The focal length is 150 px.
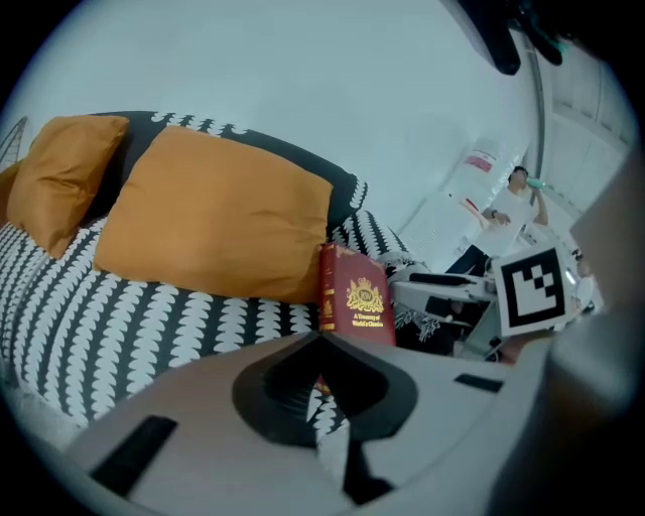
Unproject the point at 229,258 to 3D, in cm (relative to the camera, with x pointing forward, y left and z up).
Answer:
(22.4, 15.2, 0.1)

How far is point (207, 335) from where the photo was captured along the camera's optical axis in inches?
7.34

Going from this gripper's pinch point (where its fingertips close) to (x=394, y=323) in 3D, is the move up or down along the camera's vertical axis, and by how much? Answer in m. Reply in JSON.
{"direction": "down", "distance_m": 0.101}

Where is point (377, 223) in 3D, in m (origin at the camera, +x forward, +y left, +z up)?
(0.512, -0.192, 0.126)

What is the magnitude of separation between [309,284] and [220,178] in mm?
269

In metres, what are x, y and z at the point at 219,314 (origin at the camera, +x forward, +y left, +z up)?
(0.218, 0.174, -0.094)

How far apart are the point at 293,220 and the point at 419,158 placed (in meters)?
0.694

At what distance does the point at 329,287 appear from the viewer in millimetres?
269

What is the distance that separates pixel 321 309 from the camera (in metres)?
0.259

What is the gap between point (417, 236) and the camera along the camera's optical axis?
2.457 feet

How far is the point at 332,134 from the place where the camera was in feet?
1.418

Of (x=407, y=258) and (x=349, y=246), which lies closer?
(x=407, y=258)

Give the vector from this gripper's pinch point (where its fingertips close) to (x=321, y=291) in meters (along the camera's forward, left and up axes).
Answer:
(0.167, 0.010, -0.008)

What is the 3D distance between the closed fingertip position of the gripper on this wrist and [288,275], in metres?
0.175

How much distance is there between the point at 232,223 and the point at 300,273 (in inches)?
5.96

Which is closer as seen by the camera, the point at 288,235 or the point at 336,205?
the point at 288,235

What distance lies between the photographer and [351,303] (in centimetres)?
26.7

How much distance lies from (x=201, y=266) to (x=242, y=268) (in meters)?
0.069

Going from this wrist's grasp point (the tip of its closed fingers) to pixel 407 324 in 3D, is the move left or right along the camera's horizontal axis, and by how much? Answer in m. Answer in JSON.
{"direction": "right", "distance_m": 0.186}

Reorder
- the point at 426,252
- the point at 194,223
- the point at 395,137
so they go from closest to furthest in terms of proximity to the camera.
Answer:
the point at 194,223 < the point at 395,137 < the point at 426,252

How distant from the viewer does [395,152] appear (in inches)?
20.73

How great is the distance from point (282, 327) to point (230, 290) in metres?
0.114

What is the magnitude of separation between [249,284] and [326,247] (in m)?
0.167

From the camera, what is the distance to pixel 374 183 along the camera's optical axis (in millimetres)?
608

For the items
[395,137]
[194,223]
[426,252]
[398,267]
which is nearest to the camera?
[194,223]

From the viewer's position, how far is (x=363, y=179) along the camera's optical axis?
58.0 cm
